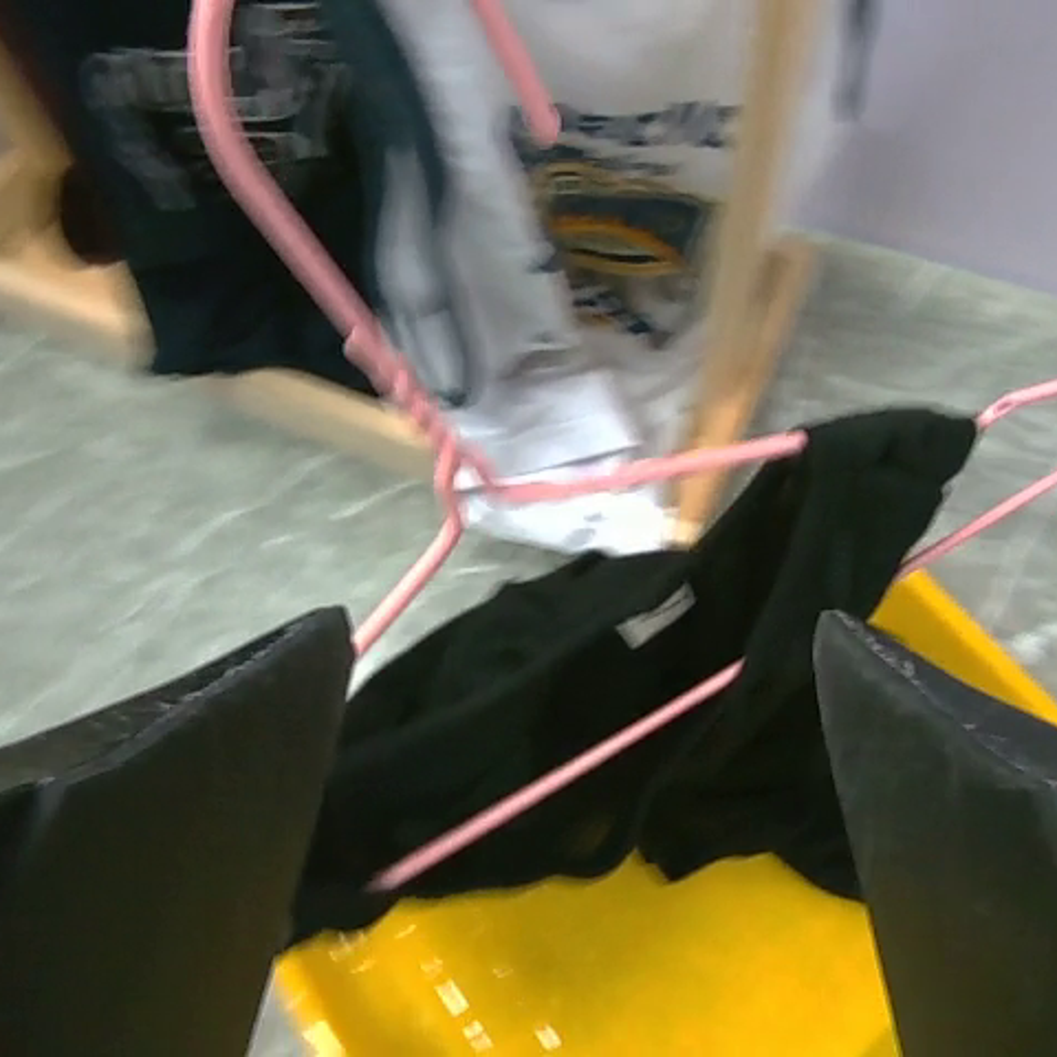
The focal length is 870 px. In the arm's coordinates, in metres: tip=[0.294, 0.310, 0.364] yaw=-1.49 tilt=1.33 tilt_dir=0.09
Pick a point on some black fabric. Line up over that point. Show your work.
Black fabric: at (584, 648)
Spot straight below the gripper: (608, 772)
Error right in the picture ≈ -0.006 m
Error up in the picture ≈ 0.027 m
Picture right, in the arm's axes = (cos(yaw), sin(yaw)) = (cos(-1.49), sin(-1.49)) = (0.081, -0.997)
Picture up, in the arm's axes = (-sin(yaw), cos(yaw)) = (0.997, 0.081)
Move = error right × picture right + error up × picture up = -0.006 × (0.081, -0.997) + 0.027 × (0.997, 0.081) = (0.026, 0.008) m
Goal = tip + move = (0.294, 0.310) + (0.026, 0.008) = (0.320, 0.318) m
Length of the move = √(0.026² + 0.008²) = 0.027 m
Lined up before the move (within 0.02 m)? 0.027 ≥ 0.02, so no
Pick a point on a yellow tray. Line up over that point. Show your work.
Yellow tray: at (736, 959)
Spot straight below the gripper: (608, 772)
Error right in the picture ≈ 0.056 m
Error up in the picture ≈ -0.054 m
Picture right, in the arm's axes = (cos(yaw), sin(yaw)) = (cos(-1.49), sin(-1.49)) = (0.081, -0.997)
Picture up, in the arm's axes = (-sin(yaw), cos(yaw)) = (0.997, 0.081)
Move = error right × picture right + error up × picture up = 0.056 × (0.081, -0.997) + (-0.054) × (0.997, 0.081) = (-0.049, -0.060) m
Goal = tip + move = (0.294, 0.310) + (-0.049, -0.060) = (0.245, 0.250) m
Length of the move = √((-0.049)² + (-0.060)²) = 0.077 m
Lined up before the move (within 0.02 m)? 0.077 ≥ 0.02, so no
